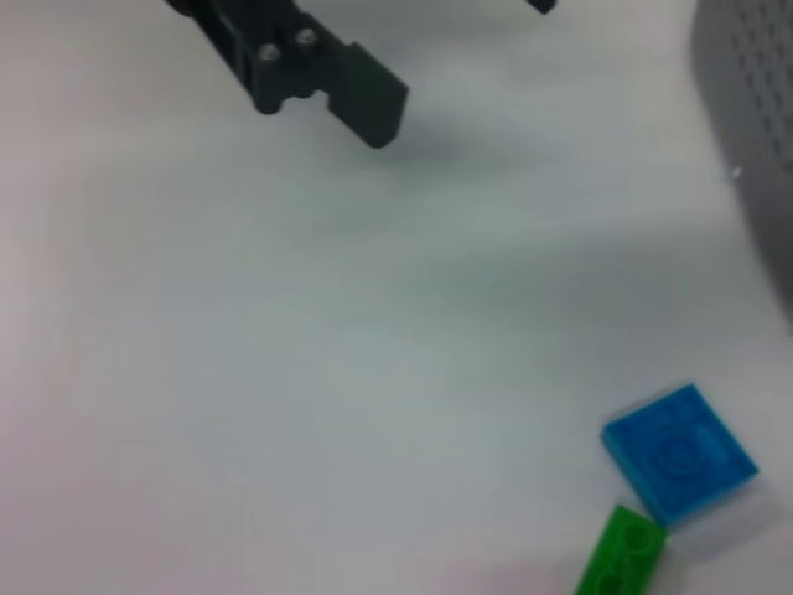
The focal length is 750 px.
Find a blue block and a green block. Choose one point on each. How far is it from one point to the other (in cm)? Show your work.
Blue block: pixel (673, 449), depth ≈ 22.6 cm
Green block: pixel (621, 567), depth ≈ 20.8 cm
Offset in the image plane ≈ 3.5 cm
Depth offset = 22.6 − 20.8 = 1.8 cm
Distance = √(offset in the image plane² + depth offset²) = √(3.5² + 1.8²) = 3.9 cm
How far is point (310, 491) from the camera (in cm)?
23.2
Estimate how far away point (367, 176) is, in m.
0.298
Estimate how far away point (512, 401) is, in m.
0.243
